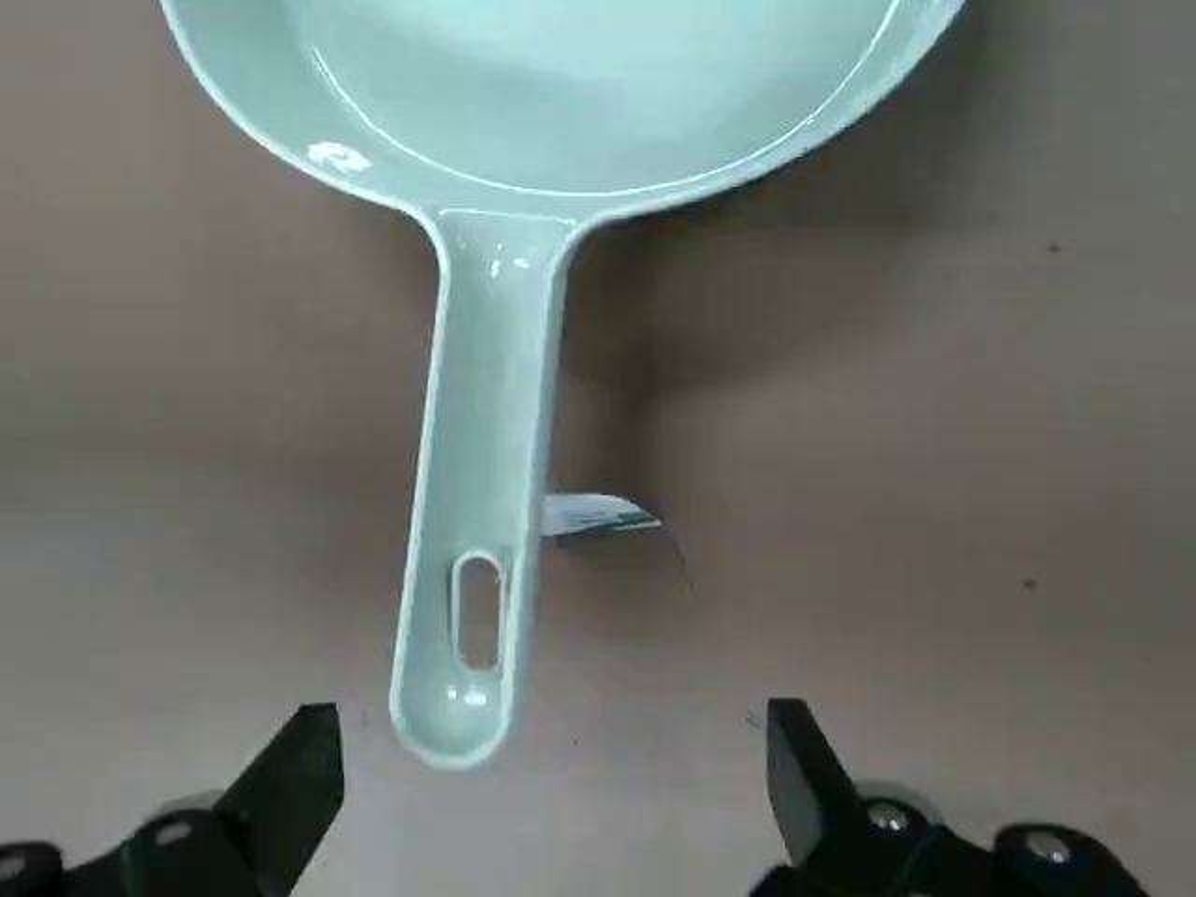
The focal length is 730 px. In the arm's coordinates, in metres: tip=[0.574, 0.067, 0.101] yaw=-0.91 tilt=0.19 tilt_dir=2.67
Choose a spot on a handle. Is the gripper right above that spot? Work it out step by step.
Handle: at (505, 262)
Going straight down, the gripper lands at: (623, 557)
Offset right in the picture ≈ -0.018 m
Offset up in the picture ≈ 0.095 m
Picture right, in the arm's axes = (cos(yaw), sin(yaw)) = (cos(-0.91), sin(-0.91)) = (0.614, -0.790)
Picture up, in the arm's axes = (-sin(yaw), cos(yaw)) = (0.790, 0.614)
Move = offset right * picture right + offset up * picture up = -0.018 * (0.614, -0.790) + 0.095 * (0.790, 0.614) = (0.064, 0.073) m
Target = tip + move = (0.574, 0.067) + (0.064, 0.073) = (0.638, 0.140) m
Distance to move = sqrt(0.064^2 + 0.073^2) = 0.097 m
Lined up (within 0.02 m)? 0.097 >= 0.02, so no
